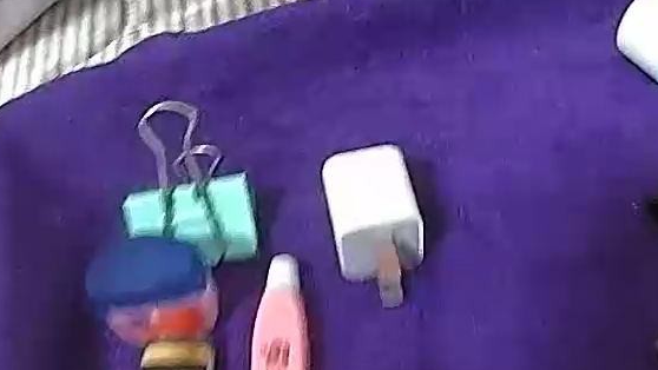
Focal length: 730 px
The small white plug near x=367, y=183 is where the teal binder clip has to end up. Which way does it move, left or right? right
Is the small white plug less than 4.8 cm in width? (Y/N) Y
